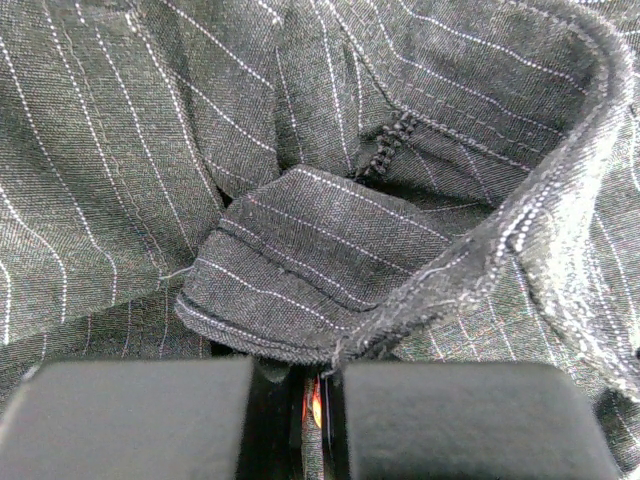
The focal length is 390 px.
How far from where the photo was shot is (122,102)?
0.408 ft

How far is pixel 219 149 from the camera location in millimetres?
136

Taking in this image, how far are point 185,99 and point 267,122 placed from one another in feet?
0.09

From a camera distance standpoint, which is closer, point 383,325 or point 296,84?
point 383,325

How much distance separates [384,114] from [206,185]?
7.2 cm

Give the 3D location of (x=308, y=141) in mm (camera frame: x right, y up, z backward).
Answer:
(-5, 37, -143)

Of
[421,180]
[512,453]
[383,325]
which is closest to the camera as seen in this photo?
[512,453]

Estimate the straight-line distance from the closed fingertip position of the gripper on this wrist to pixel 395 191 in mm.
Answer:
51

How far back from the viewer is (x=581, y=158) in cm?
9.1

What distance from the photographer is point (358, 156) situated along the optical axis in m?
0.15

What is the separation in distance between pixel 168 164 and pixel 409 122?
0.09m

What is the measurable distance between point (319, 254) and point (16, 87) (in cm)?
10.2

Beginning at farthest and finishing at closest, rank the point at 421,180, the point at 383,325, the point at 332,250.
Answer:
the point at 421,180 → the point at 332,250 → the point at 383,325

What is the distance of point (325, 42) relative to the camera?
13.4 cm

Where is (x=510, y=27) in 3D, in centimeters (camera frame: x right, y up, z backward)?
(6.6, 7.6, -13.6)

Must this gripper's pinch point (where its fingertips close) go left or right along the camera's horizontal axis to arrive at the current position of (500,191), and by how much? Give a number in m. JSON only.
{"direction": "right", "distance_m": 0.071}

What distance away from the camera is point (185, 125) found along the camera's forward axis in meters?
0.13

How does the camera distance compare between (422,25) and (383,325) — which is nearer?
(383,325)

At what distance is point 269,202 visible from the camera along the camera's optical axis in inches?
5.14

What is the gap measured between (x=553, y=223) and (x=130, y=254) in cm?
13.0

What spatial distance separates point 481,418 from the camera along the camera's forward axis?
0.03m

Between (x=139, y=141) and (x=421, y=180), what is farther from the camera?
(x=421, y=180)

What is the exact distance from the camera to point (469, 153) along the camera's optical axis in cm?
15.1

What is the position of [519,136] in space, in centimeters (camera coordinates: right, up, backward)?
(7.4, 4.0, -14.5)

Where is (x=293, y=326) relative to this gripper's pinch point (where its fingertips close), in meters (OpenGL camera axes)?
(-0.005, -0.001, 0.052)

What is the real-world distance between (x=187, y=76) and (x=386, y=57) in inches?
2.85
